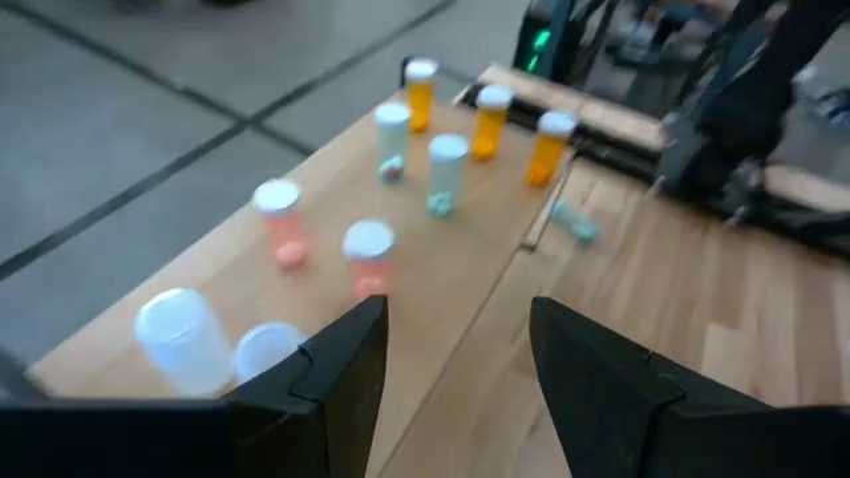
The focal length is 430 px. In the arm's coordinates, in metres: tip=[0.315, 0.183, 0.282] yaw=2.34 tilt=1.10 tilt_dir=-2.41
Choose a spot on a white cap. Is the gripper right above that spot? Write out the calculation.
White cap: pixel (369, 238)
Going straight down, the gripper lands at: (427, 477)
Gap right in the picture ≈ -0.036 m
Gap up in the picture ≈ 0.106 m
Picture right, in the arm's axes = (cos(yaw), sin(yaw)) = (cos(2.34), sin(2.34)) = (-0.696, 0.718)
Picture up, in the arm's axes = (-sin(yaw), cos(yaw)) = (-0.718, -0.696)
Move = gap right · picture right + gap up · picture up = -0.036 · (-0.696, 0.718) + 0.106 · (-0.718, -0.696) = (-0.051, -0.100) m
Target = tip + move = (0.315, 0.183) + (-0.051, -0.100) = (0.264, 0.083) m
Length of the move = √((-0.051)² + (-0.100)²) = 0.112 m
Lined up (within 0.02 m)? 0.112 ≥ 0.02, so no
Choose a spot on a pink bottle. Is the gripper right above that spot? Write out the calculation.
Pink bottle: pixel (275, 194)
Going straight down, the gripper lands at: (427, 477)
Gap right in the picture ≈ -0.096 m
Gap up in the picture ≈ 0.136 m
Picture right, in the arm's axes = (cos(yaw), sin(yaw)) = (cos(2.34), sin(2.34)) = (-0.696, 0.718)
Picture up, in the arm's axes = (-sin(yaw), cos(yaw)) = (-0.718, -0.696)
Move = gap right · picture right + gap up · picture up = -0.096 · (-0.696, 0.718) + 0.136 · (-0.718, -0.696) = (-0.031, -0.164) m
Target = tip + move = (0.315, 0.183) + (-0.031, -0.164) = (0.284, 0.019) m
Length of the move = √((-0.031)² + (-0.164)²) = 0.167 m
Lined up (within 0.02 m)? 0.167 ≥ 0.02, so no
